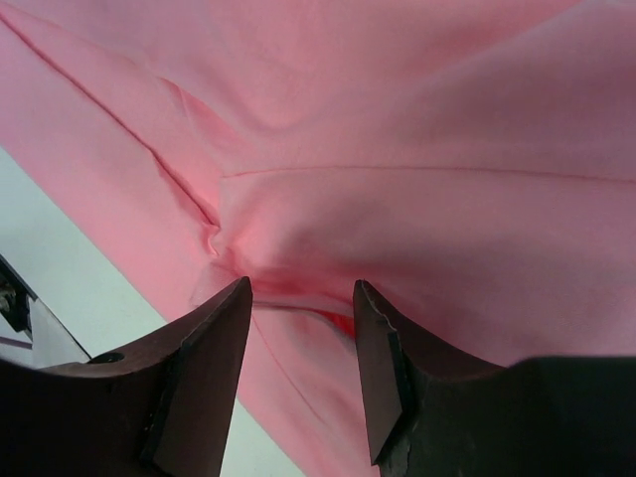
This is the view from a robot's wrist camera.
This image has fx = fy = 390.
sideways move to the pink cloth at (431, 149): 4.4 cm right
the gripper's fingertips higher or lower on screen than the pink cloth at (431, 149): lower
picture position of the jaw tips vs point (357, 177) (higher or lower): lower
